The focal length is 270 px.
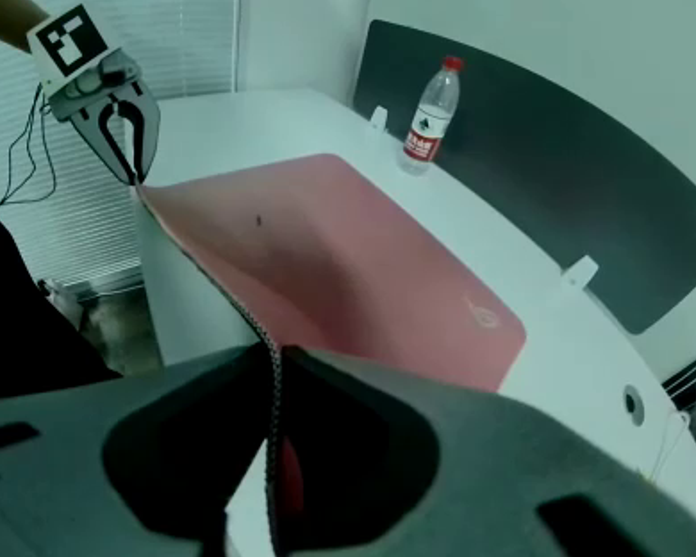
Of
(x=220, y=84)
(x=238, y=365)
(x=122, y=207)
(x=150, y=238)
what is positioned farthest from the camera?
(x=122, y=207)

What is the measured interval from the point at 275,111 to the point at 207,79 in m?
0.267

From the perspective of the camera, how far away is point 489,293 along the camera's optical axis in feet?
1.246

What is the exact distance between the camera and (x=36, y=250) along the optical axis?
583 millimetres

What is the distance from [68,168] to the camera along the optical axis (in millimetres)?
487

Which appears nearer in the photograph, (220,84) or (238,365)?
(238,365)

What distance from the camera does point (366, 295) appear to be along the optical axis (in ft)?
1.044

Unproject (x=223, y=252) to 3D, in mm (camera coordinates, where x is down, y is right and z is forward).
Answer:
(-26, -142, 289)

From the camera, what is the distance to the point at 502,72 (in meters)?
0.383

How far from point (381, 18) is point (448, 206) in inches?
26.71

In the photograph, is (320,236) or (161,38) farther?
(161,38)

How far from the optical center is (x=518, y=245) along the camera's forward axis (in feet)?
1.587

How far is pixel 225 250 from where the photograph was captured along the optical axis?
11.49 inches

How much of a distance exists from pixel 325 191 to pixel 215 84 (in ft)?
1.901

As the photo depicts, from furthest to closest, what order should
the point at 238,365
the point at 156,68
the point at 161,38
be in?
the point at 156,68 → the point at 161,38 → the point at 238,365

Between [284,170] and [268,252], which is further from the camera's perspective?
[284,170]

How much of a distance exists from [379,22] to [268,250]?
614mm

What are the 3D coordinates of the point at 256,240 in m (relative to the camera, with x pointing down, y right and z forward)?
(-0.045, -0.111, 0.314)

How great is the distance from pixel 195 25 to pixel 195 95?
20.8 cm

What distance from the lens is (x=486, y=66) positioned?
0.396 m

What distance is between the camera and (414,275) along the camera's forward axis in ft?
1.179

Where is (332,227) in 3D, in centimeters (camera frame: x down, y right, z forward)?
(-6.9, -1.9, 36.7)

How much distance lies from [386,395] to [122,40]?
84.7 centimetres
